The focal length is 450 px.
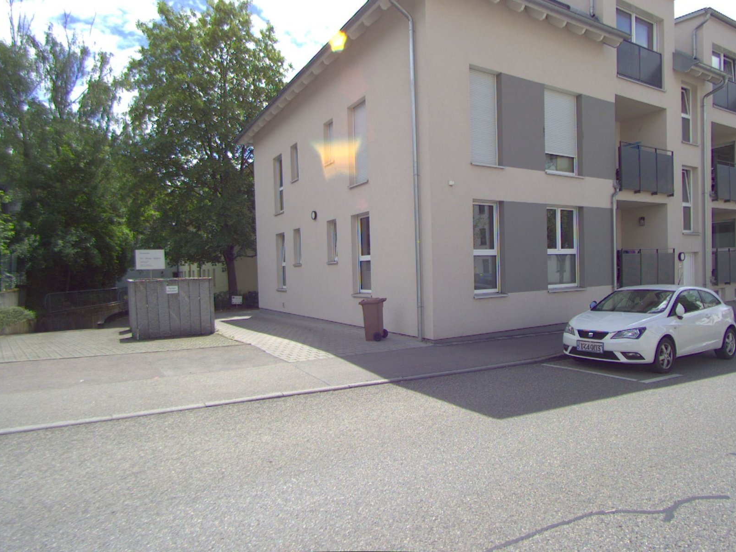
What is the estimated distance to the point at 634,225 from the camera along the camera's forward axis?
1533 centimetres

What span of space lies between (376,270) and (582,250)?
5729 millimetres

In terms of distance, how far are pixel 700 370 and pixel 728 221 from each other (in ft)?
46.8

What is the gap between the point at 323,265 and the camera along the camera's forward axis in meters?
14.2

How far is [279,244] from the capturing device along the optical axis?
59.9 ft

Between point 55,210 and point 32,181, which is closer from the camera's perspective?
point 55,210

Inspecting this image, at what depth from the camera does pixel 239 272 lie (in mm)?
30340

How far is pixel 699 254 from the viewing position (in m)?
18.3

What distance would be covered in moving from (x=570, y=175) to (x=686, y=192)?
6663 mm

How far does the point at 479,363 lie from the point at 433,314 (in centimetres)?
204

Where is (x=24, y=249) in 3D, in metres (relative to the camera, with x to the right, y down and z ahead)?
(-16.59, -1.25, 21.82)

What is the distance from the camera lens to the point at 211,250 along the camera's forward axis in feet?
85.9

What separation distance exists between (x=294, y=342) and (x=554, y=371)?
509 cm

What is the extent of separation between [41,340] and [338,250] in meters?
7.67

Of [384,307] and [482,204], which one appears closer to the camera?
[384,307]

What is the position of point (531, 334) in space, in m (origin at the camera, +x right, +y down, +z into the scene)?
(3.84, 1.31, 10.63)

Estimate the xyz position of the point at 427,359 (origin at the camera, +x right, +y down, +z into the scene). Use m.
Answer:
(1.03, 1.40, 7.88)

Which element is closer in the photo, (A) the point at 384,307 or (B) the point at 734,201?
(A) the point at 384,307

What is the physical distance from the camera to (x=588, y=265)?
12.6m

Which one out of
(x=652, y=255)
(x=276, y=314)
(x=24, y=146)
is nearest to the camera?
(x=652, y=255)

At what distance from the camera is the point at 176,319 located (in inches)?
485

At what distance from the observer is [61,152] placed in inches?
957

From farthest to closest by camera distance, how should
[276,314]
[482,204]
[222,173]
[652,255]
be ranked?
[222,173] → [276,314] → [652,255] → [482,204]
